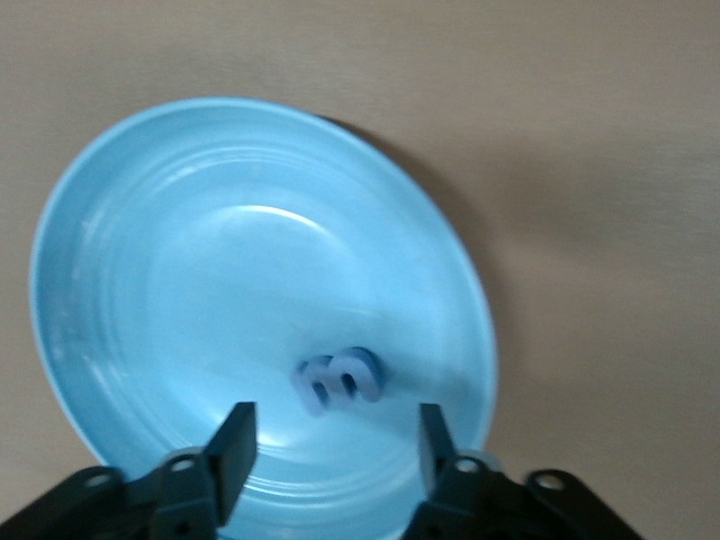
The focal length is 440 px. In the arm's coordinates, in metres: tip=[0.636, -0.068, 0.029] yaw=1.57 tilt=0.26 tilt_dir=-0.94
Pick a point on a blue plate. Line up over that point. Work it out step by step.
Blue plate: at (228, 241)
Where the gripper would land: (352, 403)
Error right in the image ≈ -0.051 m
Error up in the image ≈ 0.070 m
Image right, in the arm's axes = (cos(yaw), sin(yaw)) = (cos(1.57), sin(1.57)) = (0.001, 1.000)
Image up, in the arm's axes = (-sin(yaw), cos(yaw)) = (-1.000, 0.001)
Move = error right × image right + error up × image up = -0.051 × (0.001, 1.000) + 0.070 × (-1.000, 0.001) = (-0.070, -0.051) m
Goal = tip + move = (0.636, -0.068) + (-0.070, -0.051) = (0.566, -0.119) m
Length of the move = √((-0.070)² + (-0.051)²) = 0.087 m
Lined up before moving (within 0.02 m)? 0.087 ≥ 0.02, so no
